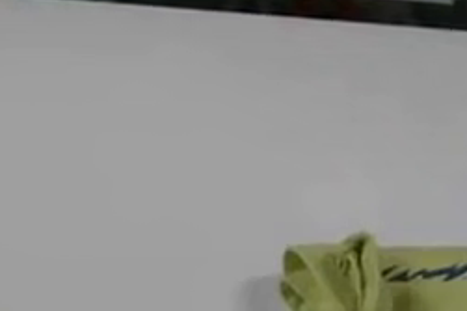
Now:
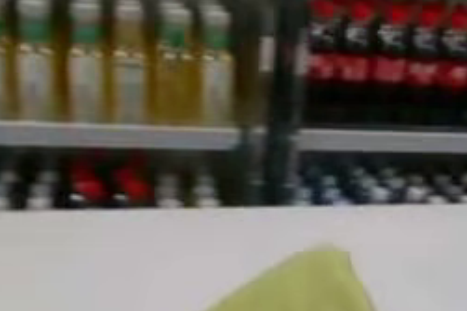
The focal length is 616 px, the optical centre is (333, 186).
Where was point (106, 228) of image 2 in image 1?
[368, 38]
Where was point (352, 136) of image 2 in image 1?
out of view
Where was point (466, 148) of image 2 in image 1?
out of view
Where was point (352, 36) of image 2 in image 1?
out of view
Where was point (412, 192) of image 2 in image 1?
out of view
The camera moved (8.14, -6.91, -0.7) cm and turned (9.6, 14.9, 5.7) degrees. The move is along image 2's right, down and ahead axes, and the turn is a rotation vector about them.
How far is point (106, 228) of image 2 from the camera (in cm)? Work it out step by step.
Match in image 1: (368, 38)
Lens distortion: small
With the camera's turn undone = (368, 38) rotated by (-9.6, -14.9, -5.7) degrees = (197, 148)
Shift in x = 197 - 106 = 91 px
Pixels from centre = 197 - 333 = -136 px
Depth = (focal length · move right - pixels from centre · move ahead) / shift = (616 · 8.14 - (-136) · (-0.7)) / 91 = (5014.24 - 95.2) / 91 = 4919.04 / 91 = 54.1 cm
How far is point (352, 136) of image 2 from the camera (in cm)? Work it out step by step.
Match in image 1: out of view, so can't triangulate
Estimated depth ≈ 115.8 cm
